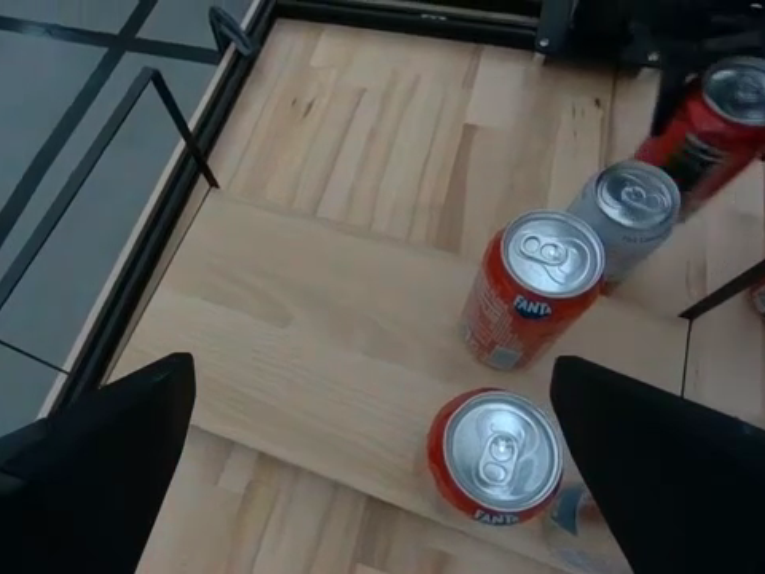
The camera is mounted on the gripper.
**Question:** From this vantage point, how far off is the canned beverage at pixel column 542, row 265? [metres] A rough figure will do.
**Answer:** It's 0.28 m away.

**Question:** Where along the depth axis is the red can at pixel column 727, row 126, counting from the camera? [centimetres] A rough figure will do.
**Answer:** Estimated at 31 cm.

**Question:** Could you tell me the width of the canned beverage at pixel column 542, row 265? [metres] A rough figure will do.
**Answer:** Something like 0.06 m.

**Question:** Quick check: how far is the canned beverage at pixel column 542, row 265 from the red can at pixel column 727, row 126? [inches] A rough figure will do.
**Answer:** I'd say 6 in.

